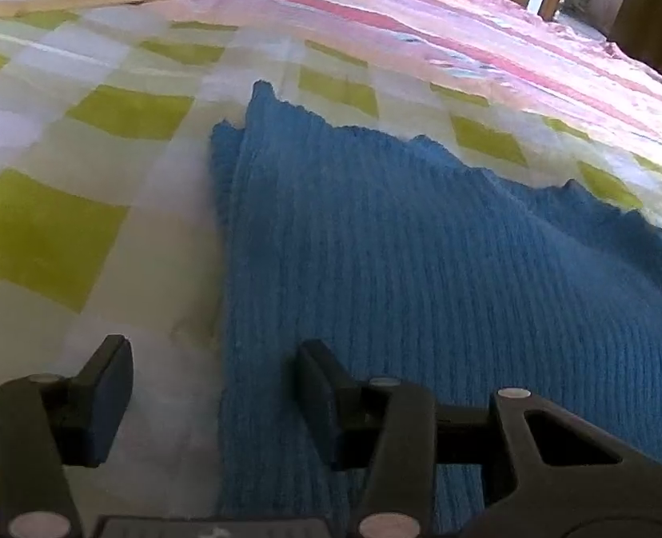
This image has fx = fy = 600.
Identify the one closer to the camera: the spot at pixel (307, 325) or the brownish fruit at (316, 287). not found
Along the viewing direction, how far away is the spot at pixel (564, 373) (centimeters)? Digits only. 21.0
